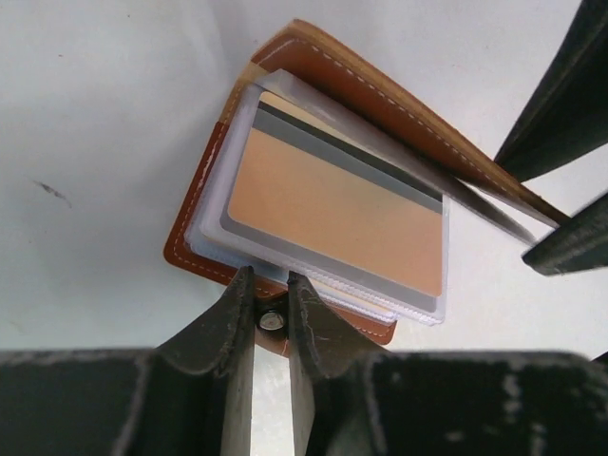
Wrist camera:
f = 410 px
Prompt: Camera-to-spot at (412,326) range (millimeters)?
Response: ~190 mm.

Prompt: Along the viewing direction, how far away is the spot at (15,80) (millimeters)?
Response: ~134 mm.

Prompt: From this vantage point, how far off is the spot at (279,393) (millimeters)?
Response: ~168 mm.

